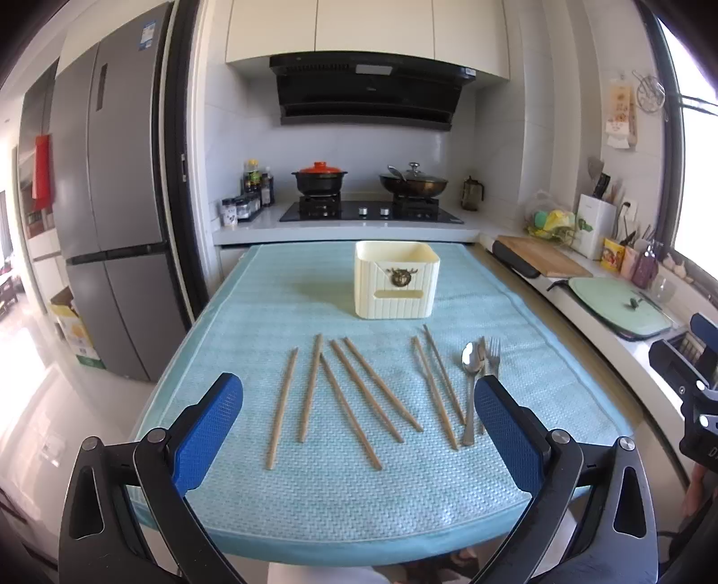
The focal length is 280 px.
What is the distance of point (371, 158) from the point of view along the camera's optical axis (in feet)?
4.386

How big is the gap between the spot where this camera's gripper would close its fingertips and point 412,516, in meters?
0.218

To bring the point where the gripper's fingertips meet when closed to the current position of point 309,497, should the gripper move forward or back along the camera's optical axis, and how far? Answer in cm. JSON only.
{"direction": "forward", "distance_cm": 10.6}

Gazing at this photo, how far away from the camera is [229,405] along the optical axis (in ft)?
0.309

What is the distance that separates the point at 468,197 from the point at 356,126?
2.307 feet

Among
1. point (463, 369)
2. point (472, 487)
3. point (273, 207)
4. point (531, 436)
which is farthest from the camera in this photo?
point (273, 207)

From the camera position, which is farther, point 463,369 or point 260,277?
point 260,277

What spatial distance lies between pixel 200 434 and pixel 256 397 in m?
0.323

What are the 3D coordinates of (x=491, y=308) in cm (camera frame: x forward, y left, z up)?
(59.4, -31.3, -2.5)

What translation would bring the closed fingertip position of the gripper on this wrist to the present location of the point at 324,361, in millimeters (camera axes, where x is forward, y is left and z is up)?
(309, 53, -69)

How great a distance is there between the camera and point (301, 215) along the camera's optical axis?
1073mm

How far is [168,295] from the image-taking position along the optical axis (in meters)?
0.938

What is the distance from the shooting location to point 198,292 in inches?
36.74

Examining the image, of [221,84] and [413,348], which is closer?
[413,348]

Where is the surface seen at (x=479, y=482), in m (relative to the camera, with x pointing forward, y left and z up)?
(0.245, -0.141, -0.213)

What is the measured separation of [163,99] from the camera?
1.882 ft

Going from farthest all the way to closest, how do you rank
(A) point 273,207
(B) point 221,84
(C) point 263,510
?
(A) point 273,207, (B) point 221,84, (C) point 263,510

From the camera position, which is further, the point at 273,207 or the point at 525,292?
the point at 273,207

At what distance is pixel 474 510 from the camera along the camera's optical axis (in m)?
0.214

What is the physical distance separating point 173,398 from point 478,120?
171.0cm

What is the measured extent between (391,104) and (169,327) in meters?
1.435

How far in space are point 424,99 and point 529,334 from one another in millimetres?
1165

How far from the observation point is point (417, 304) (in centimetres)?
53.5

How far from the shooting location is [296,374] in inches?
16.24

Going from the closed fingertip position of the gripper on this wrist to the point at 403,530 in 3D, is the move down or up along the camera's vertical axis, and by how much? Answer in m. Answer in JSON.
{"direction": "down", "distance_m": 0.201}

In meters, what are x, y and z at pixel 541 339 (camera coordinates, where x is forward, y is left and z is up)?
(0.484, -0.388, -0.088)

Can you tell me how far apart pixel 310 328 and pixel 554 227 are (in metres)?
0.975
